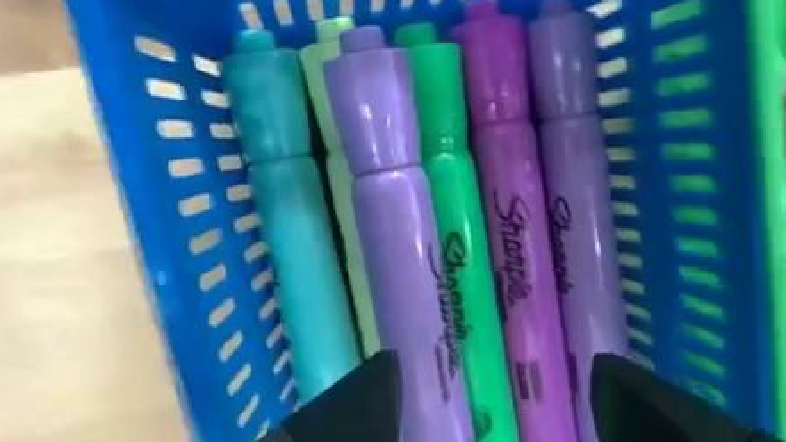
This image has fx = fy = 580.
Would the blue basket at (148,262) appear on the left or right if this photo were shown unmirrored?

left

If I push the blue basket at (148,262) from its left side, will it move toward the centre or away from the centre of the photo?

toward the centre

